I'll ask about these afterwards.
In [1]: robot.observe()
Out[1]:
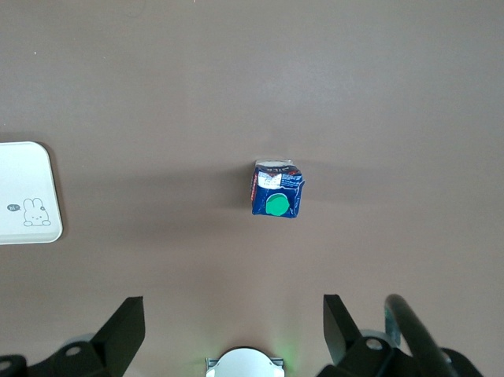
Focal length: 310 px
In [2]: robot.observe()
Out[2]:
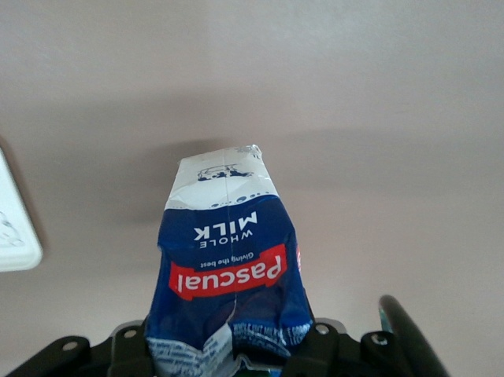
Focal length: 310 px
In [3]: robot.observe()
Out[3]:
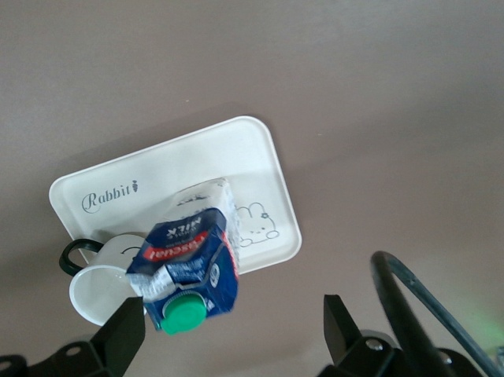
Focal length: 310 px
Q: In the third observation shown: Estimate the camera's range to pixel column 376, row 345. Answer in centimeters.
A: 10.2 centimetres
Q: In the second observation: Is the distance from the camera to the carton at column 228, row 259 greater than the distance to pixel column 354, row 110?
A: no
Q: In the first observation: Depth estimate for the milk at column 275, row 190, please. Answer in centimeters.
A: 43.2 centimetres
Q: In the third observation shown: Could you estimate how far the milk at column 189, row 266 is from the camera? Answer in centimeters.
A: 22.8 centimetres
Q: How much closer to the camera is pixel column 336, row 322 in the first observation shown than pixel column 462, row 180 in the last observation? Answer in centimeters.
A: 30.8 centimetres
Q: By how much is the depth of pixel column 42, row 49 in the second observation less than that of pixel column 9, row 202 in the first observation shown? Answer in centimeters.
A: 28.8 centimetres
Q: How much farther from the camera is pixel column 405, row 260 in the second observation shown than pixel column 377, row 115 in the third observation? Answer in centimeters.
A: 10.3 centimetres
